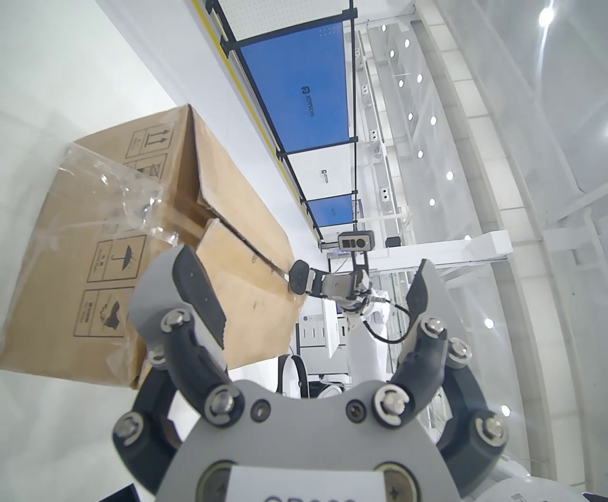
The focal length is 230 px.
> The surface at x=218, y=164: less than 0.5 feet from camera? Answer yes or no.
no
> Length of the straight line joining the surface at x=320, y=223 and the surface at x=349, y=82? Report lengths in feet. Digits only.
10.1
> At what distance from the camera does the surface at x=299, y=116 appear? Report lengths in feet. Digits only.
8.7
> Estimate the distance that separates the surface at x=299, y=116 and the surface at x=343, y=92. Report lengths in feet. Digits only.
1.8
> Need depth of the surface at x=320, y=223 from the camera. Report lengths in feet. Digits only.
17.1
